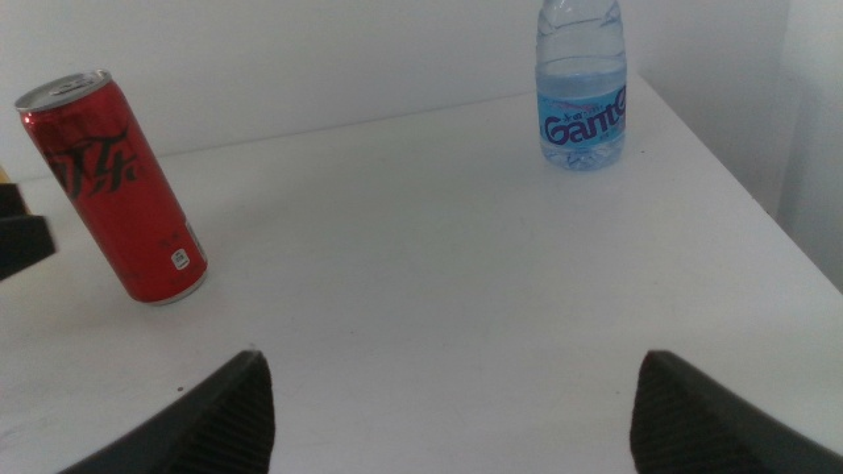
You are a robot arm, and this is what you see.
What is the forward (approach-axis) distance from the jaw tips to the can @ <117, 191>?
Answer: 9.9 inches
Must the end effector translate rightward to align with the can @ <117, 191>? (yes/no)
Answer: no
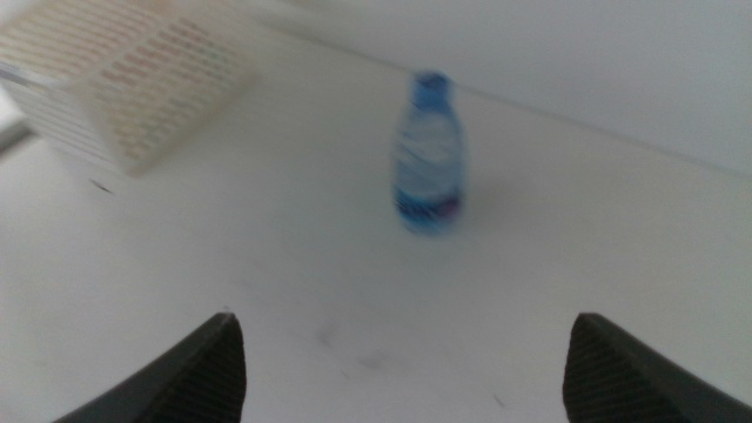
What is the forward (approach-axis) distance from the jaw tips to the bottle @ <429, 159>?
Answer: 13.2 inches
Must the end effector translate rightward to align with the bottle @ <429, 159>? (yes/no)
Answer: yes
